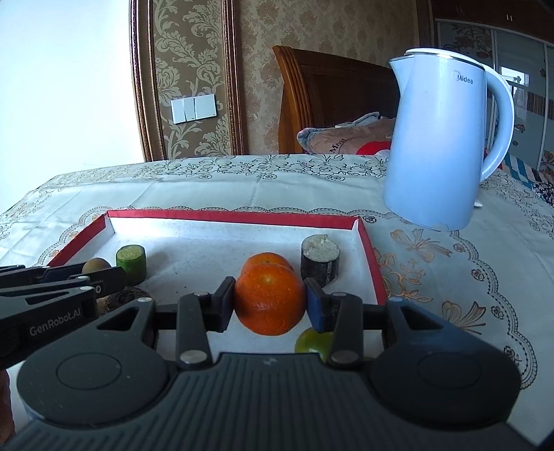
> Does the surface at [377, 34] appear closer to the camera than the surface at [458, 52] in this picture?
yes
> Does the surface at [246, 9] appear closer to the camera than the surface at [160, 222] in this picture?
no
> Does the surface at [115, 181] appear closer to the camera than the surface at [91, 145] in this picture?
yes
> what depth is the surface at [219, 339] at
17.7 cm
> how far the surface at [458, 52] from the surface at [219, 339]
385.1 cm
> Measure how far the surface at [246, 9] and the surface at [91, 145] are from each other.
85.4 cm
